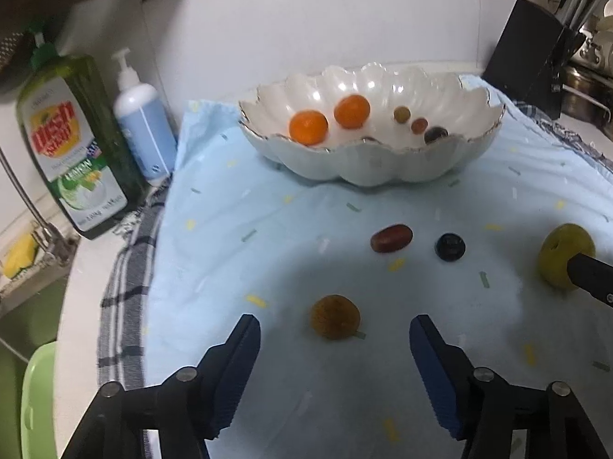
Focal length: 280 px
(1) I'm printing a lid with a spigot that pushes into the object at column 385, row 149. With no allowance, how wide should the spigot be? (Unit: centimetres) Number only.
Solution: 27.2
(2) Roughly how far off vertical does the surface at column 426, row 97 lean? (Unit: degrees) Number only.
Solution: 43
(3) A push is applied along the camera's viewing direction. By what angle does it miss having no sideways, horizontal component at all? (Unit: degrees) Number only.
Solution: 46
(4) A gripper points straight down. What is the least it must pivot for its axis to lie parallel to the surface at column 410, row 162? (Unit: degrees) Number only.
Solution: 25
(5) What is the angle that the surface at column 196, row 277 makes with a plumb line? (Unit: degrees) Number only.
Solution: 90
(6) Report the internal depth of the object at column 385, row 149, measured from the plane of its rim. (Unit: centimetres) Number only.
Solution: 6.2
